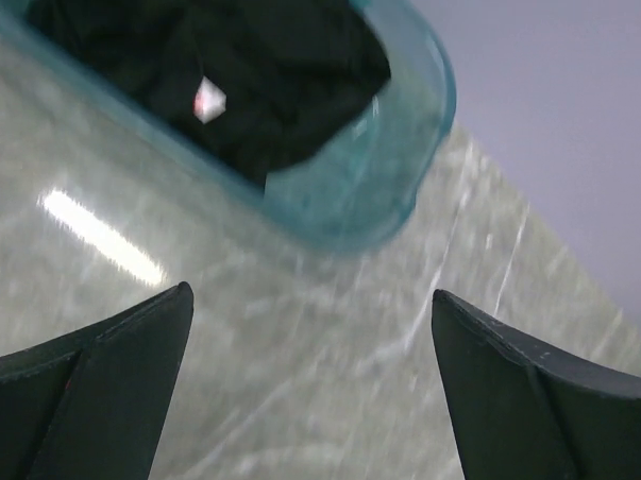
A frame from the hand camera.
Between the spot at pixel (207, 384) and the spot at pixel (530, 154), how far is it, in centimeters? Digits only. Answer: 43.4
Need the closer of the spot at pixel (213, 472) and the spot at pixel (375, 87) to the camera. Answer: spot at pixel (213, 472)
How much further away from here is the spot at pixel (538, 149) than the spot at pixel (192, 5), in centimeters? Digits only. Answer: 12.7
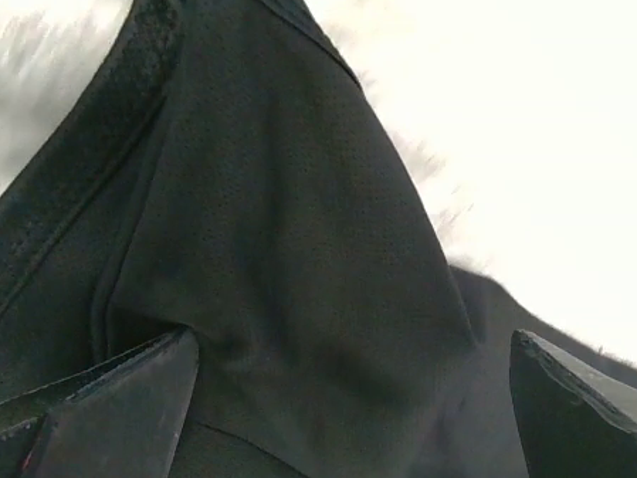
Between the spot at pixel (301, 7) and the spot at pixel (236, 431), how far is it, in centimeters? Digits only. Answer: 12.0
Need the closer of the spot at pixel (73, 334) and the spot at pixel (236, 431) to the camera. Answer: spot at pixel (73, 334)
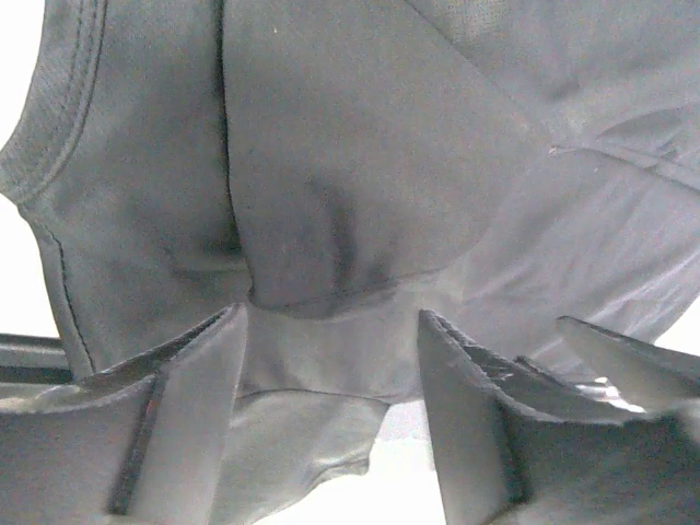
Between the spot at pixel (463, 459) and the spot at pixel (489, 155), how far is it, in centimeters? Digits only. Answer: 16.8
Need the closer of the spot at pixel (463, 459) and the spot at pixel (489, 155) to the camera. Answer: spot at pixel (463, 459)
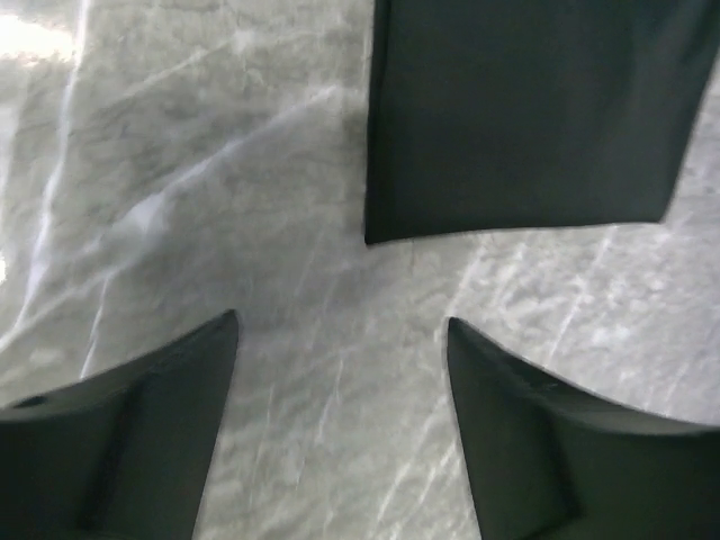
Between the spot at pixel (394, 206) and the spot at pixel (185, 451), how far is it, in centimeters? Digits only. Answer: 12.2
Need the closer of the spot at pixel (497, 160) and the spot at pixel (111, 134) to the camera. Answer: spot at pixel (111, 134)
